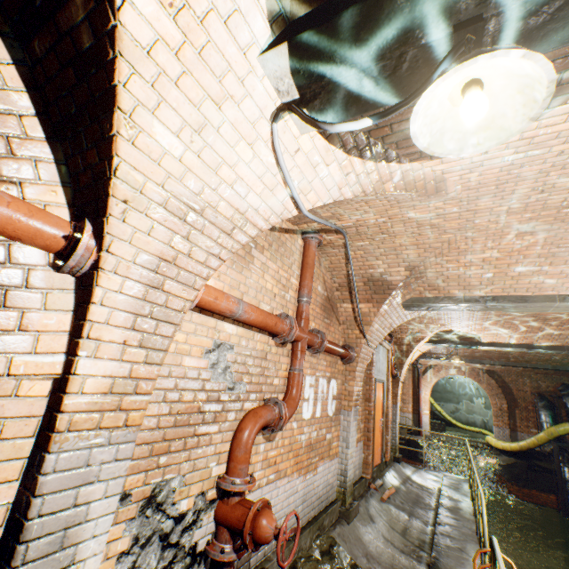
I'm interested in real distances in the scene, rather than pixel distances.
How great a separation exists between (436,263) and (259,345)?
3166mm

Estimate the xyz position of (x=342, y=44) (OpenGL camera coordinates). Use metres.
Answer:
(0.29, 1.20, -1.42)

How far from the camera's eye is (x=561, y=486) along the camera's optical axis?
37.6 feet

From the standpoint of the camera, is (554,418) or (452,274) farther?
(554,418)

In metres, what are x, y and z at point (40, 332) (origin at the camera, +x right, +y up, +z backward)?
(-1.23, -0.24, -1.43)

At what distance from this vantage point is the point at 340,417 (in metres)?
5.51

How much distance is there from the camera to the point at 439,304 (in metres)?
5.30

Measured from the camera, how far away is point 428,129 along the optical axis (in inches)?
52.2

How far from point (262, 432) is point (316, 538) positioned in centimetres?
225

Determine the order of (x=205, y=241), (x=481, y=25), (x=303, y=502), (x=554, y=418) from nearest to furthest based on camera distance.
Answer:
(x=481, y=25) → (x=205, y=241) → (x=303, y=502) → (x=554, y=418)

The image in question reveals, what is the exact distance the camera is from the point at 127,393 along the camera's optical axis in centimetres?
171

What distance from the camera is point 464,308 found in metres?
5.31

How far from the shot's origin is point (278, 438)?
3.56 m

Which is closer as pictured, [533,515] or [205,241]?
[205,241]

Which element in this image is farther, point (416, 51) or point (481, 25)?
point (416, 51)

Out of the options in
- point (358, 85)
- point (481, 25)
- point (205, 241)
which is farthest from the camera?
point (205, 241)

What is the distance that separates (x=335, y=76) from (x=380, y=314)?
14.5ft

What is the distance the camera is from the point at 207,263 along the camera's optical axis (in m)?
2.08

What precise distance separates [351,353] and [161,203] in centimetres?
475

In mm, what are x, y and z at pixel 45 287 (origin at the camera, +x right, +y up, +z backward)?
(-1225, -16, -1460)

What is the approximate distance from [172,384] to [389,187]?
2638mm

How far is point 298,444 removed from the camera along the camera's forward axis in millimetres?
3996

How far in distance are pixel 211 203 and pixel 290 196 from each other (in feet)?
2.30
